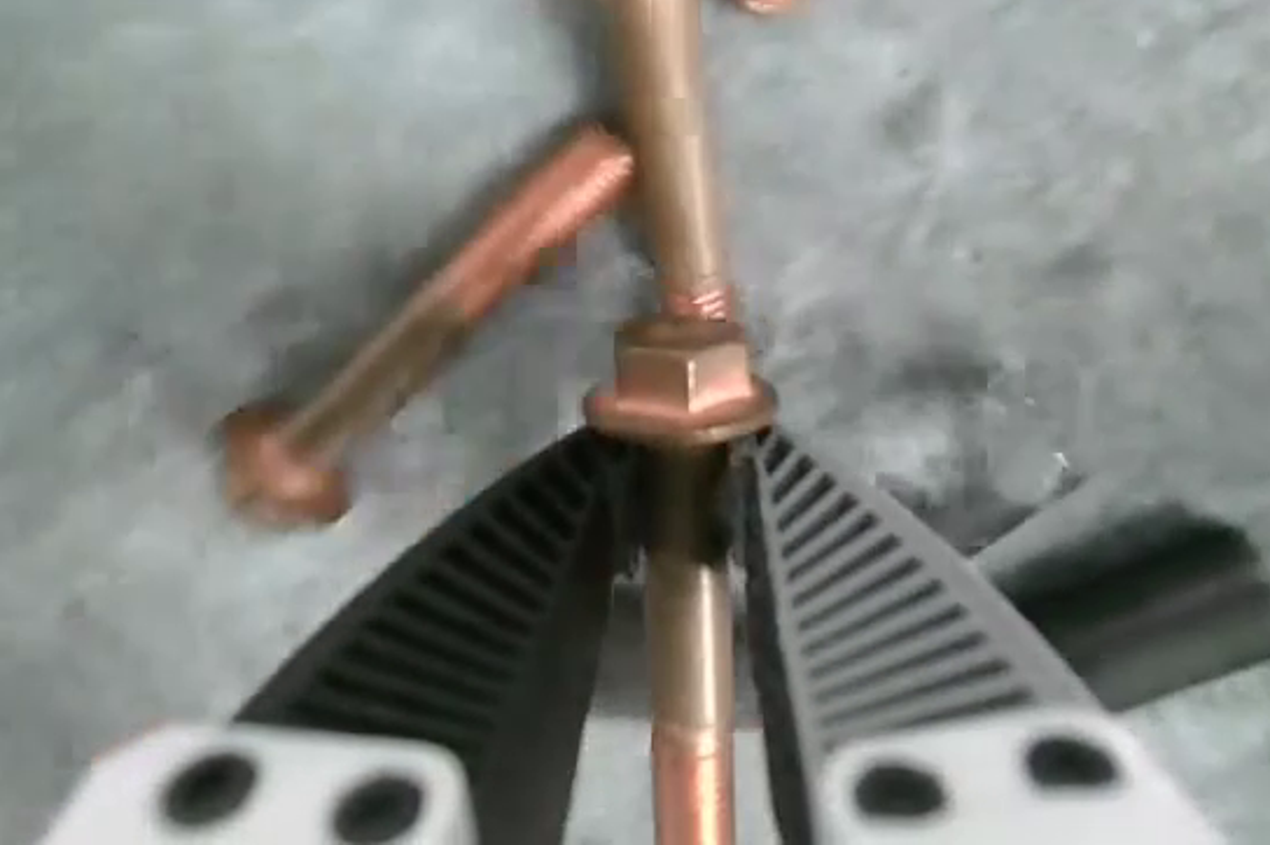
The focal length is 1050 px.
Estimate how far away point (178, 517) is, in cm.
16.0
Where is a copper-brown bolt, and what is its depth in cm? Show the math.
Location: (285, 477)
Opposite edges: (235, 506), (626, 187)
Size in pixels = √((626 - 235)² + (506 - 187)²) = 505 px
Real size ≈ 6.9 cm
Depth = focal length × real size / size in pixels = 1050 × 6.9 / 505 = 14.3 cm
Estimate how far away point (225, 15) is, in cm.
12.7
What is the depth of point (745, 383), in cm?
12.3
